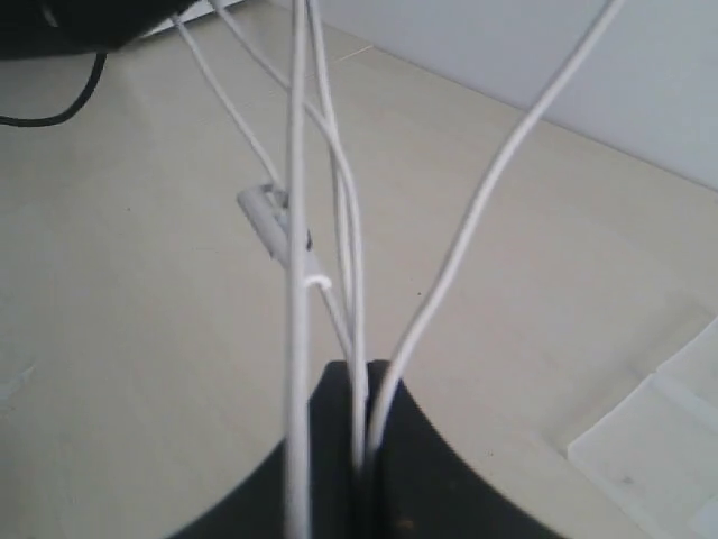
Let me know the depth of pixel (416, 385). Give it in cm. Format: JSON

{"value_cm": 45.0}

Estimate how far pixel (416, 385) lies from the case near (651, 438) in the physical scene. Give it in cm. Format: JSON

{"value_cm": 17.0}

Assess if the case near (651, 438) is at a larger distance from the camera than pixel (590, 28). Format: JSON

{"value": false}

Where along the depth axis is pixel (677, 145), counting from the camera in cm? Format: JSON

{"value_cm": 56.8}

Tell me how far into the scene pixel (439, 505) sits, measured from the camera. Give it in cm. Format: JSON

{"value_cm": 6.7}

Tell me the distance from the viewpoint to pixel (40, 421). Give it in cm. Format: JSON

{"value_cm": 47.9}

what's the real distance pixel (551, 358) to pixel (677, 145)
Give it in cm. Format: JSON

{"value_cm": 28.3}

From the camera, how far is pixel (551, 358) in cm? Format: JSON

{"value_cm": 44.9}

